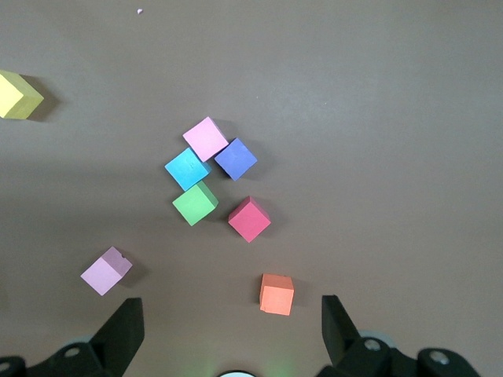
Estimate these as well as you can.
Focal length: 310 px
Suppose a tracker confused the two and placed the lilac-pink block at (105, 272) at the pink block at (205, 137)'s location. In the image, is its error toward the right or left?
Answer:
right
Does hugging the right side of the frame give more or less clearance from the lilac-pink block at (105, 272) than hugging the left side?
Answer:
more
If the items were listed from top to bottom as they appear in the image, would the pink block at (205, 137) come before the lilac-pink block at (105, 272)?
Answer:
yes
